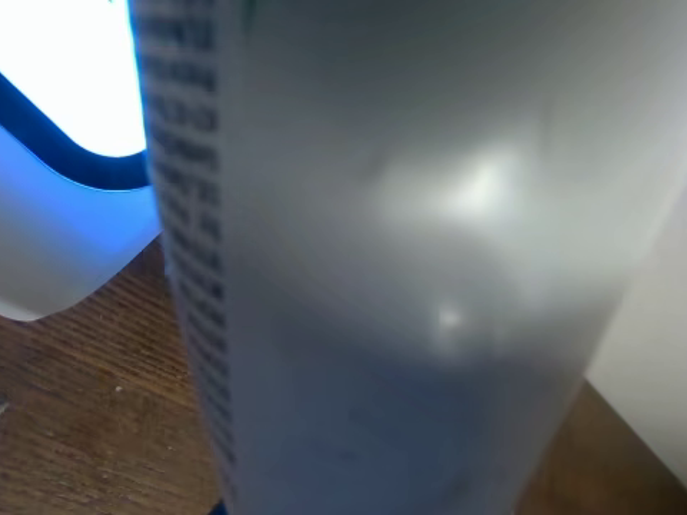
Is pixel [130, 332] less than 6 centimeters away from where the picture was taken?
No
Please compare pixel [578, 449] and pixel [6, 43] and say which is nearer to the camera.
Pixel [6, 43] is the nearer one.
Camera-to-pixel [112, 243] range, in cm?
Depth: 9.4 centimeters.
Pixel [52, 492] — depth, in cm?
Somewhere near 13.5 centimeters.
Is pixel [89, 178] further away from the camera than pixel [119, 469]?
No
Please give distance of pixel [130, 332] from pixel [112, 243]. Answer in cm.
It's about 7.0 centimeters.
